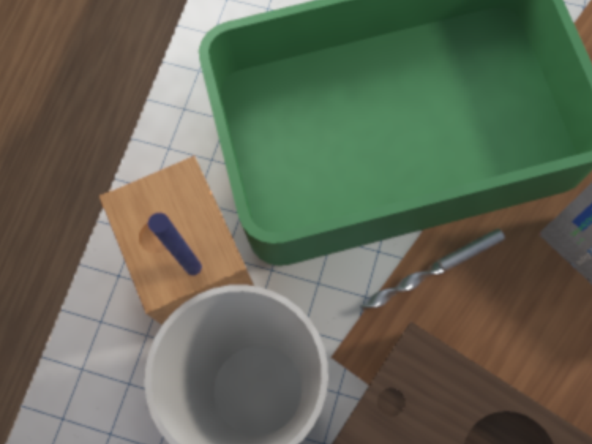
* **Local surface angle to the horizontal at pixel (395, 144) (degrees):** 0
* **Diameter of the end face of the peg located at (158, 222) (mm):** 9
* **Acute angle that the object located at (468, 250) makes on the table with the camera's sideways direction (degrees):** 28
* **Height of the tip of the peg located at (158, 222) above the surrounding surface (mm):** 69
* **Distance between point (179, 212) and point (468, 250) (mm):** 179
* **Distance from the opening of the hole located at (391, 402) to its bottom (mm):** 3
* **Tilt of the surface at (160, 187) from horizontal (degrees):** 0
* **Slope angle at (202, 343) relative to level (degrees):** 82
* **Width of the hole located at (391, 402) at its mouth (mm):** 15
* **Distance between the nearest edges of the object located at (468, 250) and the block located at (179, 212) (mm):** 64
